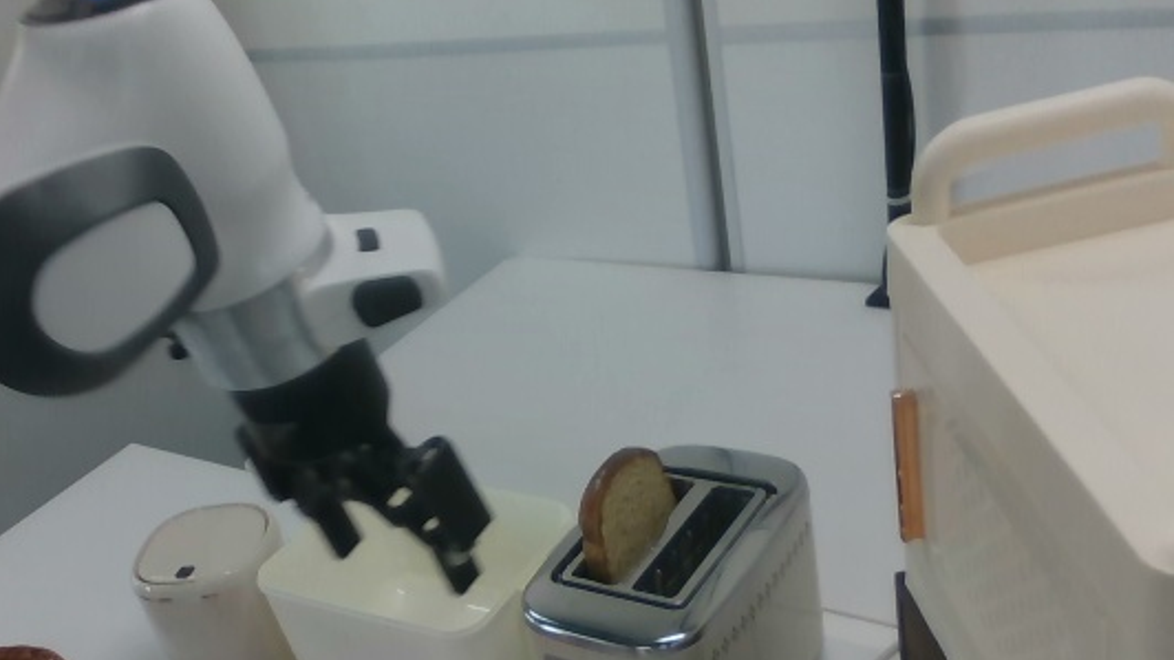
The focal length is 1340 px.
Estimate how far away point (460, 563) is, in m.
0.714
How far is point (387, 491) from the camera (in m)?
0.695
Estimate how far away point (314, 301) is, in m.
0.608
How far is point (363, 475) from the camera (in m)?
0.693
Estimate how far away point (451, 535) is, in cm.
68.2
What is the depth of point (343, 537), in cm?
78.7
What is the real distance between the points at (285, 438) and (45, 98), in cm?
19.9
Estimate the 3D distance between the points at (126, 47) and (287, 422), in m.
0.193
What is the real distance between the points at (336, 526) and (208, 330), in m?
0.198
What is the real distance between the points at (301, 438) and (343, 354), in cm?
4.6
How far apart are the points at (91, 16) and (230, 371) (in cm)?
16.8
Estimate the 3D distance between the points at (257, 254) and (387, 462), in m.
0.135
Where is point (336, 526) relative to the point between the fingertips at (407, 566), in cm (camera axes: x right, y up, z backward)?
-4.2, 2.3, -1.3
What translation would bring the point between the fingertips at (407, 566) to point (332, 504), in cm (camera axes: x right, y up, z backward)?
-4.4, 3.5, -0.6
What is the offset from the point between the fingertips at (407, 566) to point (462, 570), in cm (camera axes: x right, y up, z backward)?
3.2, 0.0, 5.1
